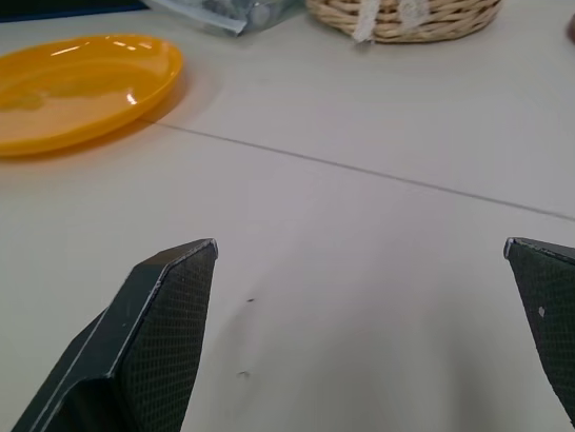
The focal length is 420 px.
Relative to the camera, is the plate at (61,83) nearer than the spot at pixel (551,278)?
no
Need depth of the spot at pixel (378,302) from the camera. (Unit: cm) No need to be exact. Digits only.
16
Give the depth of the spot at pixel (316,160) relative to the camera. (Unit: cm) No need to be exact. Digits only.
26
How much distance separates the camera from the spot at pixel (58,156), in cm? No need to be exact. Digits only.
29
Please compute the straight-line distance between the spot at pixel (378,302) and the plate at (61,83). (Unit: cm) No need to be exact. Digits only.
35
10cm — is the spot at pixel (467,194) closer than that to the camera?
no
